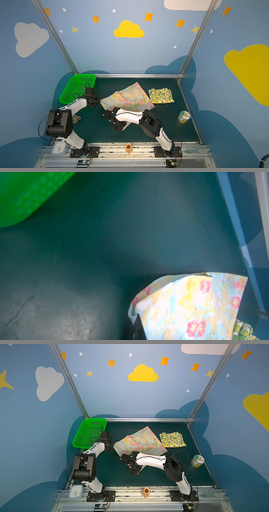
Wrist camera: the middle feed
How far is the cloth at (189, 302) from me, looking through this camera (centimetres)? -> 20.9 cm
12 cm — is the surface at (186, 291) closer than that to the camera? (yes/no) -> no
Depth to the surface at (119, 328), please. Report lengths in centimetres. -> 15.3 cm
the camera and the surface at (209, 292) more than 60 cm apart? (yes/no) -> no
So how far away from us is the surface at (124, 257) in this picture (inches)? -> 5.7 in
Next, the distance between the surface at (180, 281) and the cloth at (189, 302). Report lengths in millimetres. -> 61 mm
